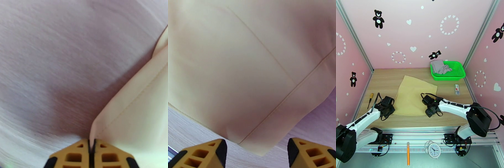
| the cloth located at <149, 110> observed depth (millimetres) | 104 |
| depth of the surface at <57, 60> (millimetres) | 87 |
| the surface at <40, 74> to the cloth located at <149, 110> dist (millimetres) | 109 |
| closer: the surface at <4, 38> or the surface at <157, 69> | surface at <4, 38> |
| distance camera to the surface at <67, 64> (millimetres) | 89 |
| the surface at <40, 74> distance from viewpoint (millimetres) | 87 |
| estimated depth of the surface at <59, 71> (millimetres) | 89 |
